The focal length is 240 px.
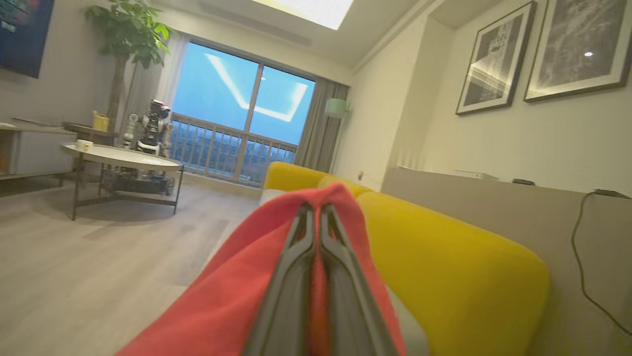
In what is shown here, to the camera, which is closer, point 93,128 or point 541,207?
point 541,207

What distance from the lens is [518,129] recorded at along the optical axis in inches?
50.20

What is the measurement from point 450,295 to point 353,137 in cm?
256.9

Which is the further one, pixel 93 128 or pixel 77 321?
pixel 93 128

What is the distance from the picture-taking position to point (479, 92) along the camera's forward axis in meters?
1.573

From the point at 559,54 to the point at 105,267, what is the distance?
8.189ft

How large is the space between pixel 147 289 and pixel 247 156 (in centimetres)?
301.6

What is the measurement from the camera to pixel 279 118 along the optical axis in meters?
3.979

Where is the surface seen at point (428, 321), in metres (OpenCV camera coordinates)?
(0.377, 0.451, 0.801)

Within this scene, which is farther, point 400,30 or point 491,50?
point 400,30

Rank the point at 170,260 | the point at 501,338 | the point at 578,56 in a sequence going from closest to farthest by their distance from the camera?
the point at 501,338 < the point at 578,56 < the point at 170,260

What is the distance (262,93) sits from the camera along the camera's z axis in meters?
3.891

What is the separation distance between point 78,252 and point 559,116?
2.503 metres

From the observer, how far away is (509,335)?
706mm

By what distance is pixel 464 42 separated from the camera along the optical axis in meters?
1.871

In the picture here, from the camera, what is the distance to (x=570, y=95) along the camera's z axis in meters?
1.046

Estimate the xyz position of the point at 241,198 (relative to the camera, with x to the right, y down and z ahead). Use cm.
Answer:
(-110.5, 14.5, 354.4)

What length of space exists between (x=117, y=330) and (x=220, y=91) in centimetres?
365.0

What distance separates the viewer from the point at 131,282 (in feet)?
3.711

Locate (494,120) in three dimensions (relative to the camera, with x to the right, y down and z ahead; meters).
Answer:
(1.080, -0.410, 1.433)

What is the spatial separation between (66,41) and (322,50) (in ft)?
9.497

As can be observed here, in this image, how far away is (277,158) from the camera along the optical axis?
4.032 metres

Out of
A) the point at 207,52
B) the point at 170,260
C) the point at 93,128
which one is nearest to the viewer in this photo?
the point at 170,260
